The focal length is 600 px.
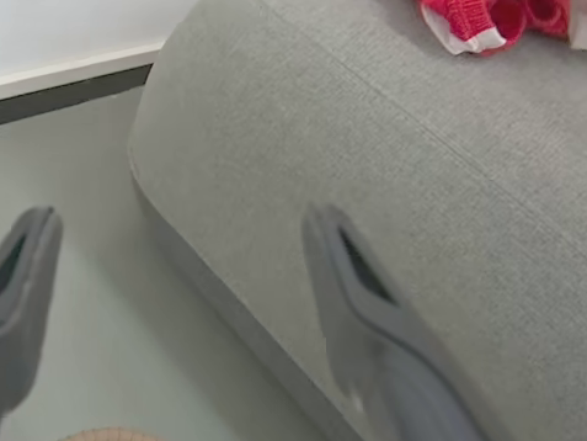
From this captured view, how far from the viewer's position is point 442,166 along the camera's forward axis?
1.376 ft

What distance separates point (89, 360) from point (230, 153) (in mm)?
247

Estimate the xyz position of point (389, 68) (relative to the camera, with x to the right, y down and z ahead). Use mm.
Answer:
(66, -109, 442)

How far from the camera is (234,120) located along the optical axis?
1.556 ft

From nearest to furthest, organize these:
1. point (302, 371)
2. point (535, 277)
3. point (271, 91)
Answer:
point (535, 277)
point (271, 91)
point (302, 371)

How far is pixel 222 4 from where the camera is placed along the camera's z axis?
48.0cm

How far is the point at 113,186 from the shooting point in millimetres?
712

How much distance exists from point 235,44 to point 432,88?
0.490 feet

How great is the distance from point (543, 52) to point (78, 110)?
55.5cm

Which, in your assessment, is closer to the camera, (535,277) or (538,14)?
(535,277)

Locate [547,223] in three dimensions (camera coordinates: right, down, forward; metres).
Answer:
(0.152, 0.001, 0.405)

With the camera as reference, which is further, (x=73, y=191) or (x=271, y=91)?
(x=73, y=191)

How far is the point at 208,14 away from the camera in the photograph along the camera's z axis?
0.485m

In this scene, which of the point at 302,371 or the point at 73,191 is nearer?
the point at 302,371

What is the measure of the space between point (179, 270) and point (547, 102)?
0.397 metres

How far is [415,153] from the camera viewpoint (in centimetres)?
42.4

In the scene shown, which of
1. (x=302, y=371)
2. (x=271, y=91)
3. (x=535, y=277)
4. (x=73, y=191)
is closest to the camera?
(x=535, y=277)

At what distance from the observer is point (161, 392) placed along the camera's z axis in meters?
0.569

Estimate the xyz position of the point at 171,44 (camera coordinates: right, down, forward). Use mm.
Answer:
(-106, -154, 511)

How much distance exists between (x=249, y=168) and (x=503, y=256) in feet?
0.619

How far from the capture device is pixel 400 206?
0.425 metres

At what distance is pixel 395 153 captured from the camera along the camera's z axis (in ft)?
1.398

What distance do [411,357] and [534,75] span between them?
43.8 centimetres
